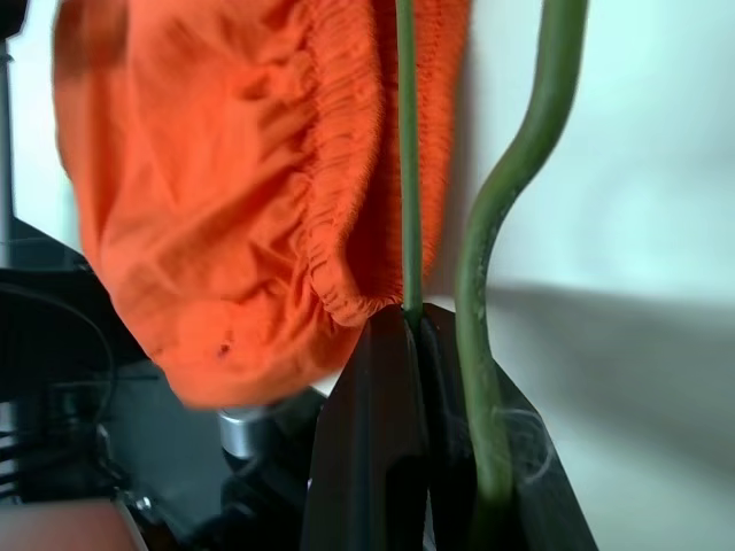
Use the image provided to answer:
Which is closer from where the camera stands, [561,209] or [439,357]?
[439,357]

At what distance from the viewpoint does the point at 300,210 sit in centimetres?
12.5

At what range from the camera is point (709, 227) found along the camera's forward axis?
86 mm

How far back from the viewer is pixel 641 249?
0.094m

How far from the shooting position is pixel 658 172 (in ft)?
0.296

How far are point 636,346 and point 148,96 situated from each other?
0.194m

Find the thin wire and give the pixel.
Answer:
[404, 161]

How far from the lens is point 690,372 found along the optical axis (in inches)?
3.71

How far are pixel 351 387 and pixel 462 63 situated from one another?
0.085 m

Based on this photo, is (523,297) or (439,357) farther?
(523,297)

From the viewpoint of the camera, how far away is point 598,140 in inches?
3.80

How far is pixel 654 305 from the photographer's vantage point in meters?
0.095

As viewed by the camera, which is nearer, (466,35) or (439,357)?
(439,357)

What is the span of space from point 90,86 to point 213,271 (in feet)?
0.599

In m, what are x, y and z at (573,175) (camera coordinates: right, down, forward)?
(0.047, -0.022, 0.101)

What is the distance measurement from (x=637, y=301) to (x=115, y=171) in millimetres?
257

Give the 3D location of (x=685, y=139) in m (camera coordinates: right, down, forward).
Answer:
(0.063, -0.026, 0.087)

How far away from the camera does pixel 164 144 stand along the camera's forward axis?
0.634ft
